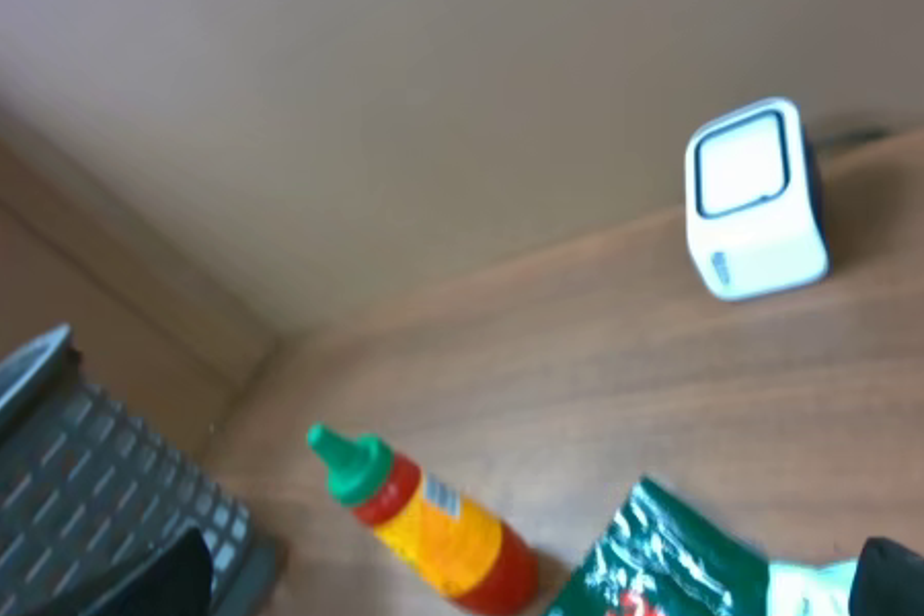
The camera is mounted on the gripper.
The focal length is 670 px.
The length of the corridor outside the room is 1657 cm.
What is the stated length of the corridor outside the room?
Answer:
1657 cm
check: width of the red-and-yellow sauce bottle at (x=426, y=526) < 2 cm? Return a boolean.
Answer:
false
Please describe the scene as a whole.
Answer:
A wooden surface with a plain wall behind it holds several items, seen at a tilted angle. A grey woven-pattern basket is at the left, and a red bottle with a yellow label and a green cap lies near a shiny green packet at the bottom. A small white box-shaped device with a square window on its front stands near the wall at the upper right.
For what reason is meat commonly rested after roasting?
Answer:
Resting allows the meat to retain more of its juices when it is carved.
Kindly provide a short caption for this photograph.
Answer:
Assorted items on a wooden surface
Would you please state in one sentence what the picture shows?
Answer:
The picture shows a grey basket, a red and yellow bottle with a green cap, a green packet and a white device on a wooden surface.
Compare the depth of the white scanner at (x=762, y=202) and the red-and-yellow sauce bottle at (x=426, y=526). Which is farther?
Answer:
the white scanner
